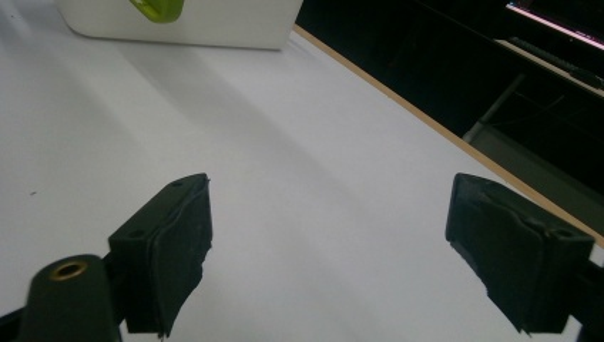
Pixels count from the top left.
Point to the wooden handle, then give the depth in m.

I can't answer that: there isn't a wooden handle in the photo.

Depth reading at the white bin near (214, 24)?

0.362 meters.

